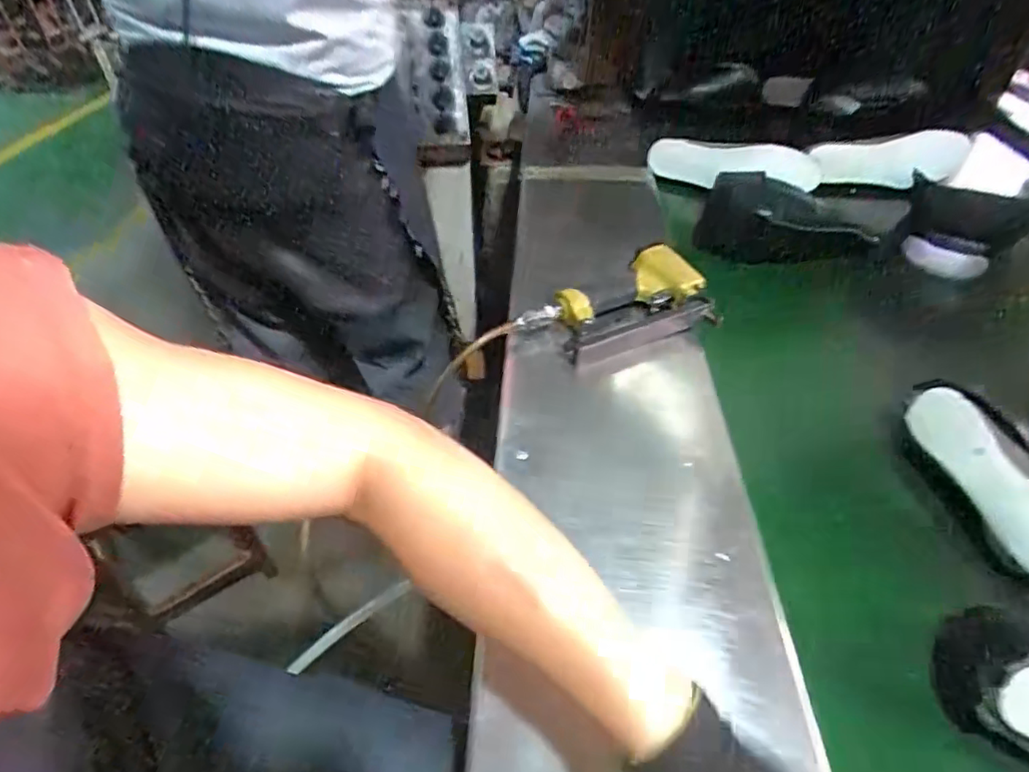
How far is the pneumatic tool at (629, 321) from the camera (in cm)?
68.5
